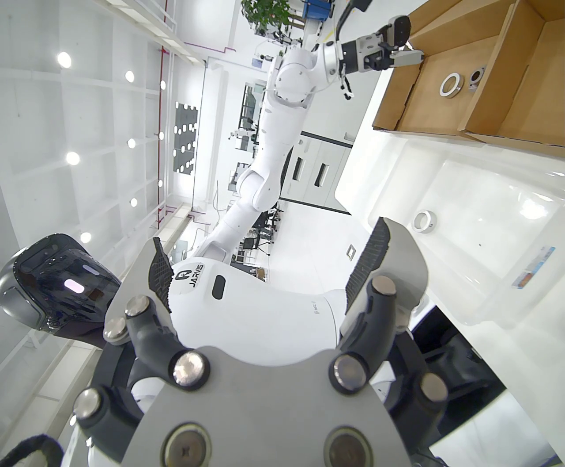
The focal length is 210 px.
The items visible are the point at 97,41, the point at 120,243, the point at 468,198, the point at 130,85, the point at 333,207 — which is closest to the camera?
the point at 468,198

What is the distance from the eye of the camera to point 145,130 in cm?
517.1

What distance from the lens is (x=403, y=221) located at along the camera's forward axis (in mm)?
512

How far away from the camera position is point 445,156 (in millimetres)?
421

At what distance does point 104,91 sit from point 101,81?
19.7 centimetres

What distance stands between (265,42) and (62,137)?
4.656m

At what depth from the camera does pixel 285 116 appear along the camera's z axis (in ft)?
1.564

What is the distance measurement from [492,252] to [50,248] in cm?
80.2

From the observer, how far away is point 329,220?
2918mm

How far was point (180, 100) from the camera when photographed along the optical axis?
18.162 feet

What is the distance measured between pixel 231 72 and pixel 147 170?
130.63 inches

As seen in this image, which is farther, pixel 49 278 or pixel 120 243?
pixel 120 243

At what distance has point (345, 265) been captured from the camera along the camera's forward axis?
2262 mm

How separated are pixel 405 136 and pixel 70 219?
5016mm

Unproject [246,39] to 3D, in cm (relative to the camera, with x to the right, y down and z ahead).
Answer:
(-55.4, -446.2, 480.9)

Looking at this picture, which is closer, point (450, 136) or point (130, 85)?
point (450, 136)

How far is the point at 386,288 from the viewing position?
0.071m

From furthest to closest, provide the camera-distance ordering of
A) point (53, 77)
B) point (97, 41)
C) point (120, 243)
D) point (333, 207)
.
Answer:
1. point (120, 243)
2. point (97, 41)
3. point (53, 77)
4. point (333, 207)

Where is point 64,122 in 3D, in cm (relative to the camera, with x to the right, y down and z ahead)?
(-326.5, -167.4, 318.9)

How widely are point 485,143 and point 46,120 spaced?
185.29 inches

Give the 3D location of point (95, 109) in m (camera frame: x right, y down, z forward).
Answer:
(-3.153, -2.133, 3.662)

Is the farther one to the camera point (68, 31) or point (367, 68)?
point (68, 31)

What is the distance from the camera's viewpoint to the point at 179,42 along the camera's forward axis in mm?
4385
